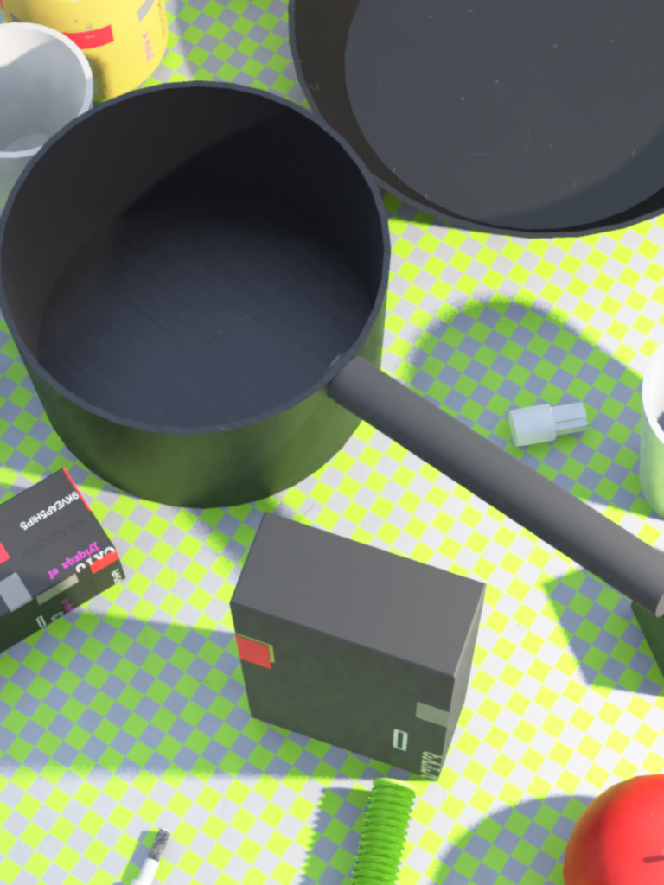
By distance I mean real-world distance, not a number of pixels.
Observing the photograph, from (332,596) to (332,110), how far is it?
31.9 cm

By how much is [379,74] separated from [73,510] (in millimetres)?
281

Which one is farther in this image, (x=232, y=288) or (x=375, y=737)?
(x=232, y=288)

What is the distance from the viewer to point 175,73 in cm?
100.6

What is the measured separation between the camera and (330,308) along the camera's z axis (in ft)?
3.122

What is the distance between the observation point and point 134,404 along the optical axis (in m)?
0.934

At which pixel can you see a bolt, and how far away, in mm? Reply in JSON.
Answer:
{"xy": [153, 858], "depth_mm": 852}

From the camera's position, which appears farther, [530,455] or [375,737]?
[530,455]

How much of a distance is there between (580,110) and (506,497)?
269 millimetres

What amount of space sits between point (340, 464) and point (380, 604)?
20.5 centimetres

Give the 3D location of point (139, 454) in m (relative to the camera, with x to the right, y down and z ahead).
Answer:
(-0.082, 0.005, 0.861)

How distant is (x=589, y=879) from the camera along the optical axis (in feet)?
2.606

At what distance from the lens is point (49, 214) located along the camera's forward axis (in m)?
0.918

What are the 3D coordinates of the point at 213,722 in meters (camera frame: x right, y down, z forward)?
(-0.052, 0.123, 0.881)

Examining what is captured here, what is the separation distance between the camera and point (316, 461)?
91.2 centimetres

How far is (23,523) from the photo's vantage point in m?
0.873

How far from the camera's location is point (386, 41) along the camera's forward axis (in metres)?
1.007

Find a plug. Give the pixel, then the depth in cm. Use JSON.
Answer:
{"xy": [545, 423], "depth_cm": 91.7}

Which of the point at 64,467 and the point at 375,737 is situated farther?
the point at 64,467
